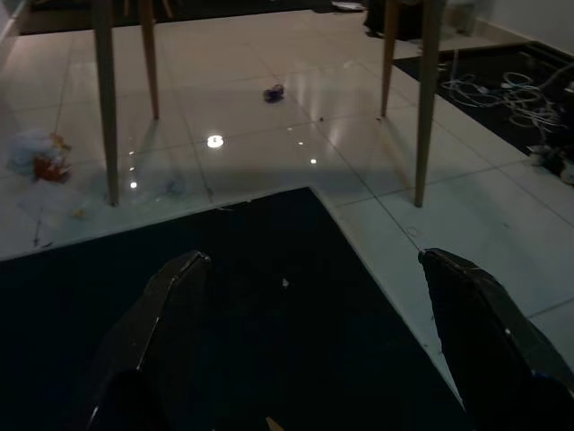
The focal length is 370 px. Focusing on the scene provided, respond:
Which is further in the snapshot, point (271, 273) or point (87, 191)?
point (87, 191)

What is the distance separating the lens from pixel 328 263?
98.0 centimetres

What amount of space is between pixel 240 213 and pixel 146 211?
0.282 metres

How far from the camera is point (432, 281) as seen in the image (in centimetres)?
10.4

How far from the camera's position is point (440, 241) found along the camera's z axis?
1046 millimetres

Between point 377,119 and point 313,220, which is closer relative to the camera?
point 313,220

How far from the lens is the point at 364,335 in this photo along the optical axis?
2.766ft

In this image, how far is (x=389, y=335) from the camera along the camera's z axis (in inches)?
33.30

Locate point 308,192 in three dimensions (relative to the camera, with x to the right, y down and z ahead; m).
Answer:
(0.062, -0.074, 1.175)

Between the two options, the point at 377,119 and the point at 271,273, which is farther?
the point at 377,119

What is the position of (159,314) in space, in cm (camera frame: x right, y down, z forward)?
(-2.8, 2.1, 7.8)

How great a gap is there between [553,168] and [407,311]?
83.8 centimetres

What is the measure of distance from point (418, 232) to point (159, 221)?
0.759m

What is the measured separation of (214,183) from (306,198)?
0.302 metres

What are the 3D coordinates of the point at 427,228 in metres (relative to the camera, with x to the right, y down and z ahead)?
(0.411, 0.038, 1.081)

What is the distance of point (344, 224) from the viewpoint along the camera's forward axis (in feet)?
3.551

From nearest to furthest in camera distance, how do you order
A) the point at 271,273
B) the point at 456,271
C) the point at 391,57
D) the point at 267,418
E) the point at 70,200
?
the point at 456,271
the point at 267,418
the point at 271,273
the point at 70,200
the point at 391,57

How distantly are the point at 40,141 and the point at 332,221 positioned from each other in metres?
1.033

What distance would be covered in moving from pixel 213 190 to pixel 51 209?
19.09 inches

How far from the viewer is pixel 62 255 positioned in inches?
38.39

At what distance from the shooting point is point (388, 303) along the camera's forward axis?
90.1 centimetres

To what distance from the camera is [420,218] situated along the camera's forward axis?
111.0 cm

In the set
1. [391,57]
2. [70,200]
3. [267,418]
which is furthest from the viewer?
[391,57]
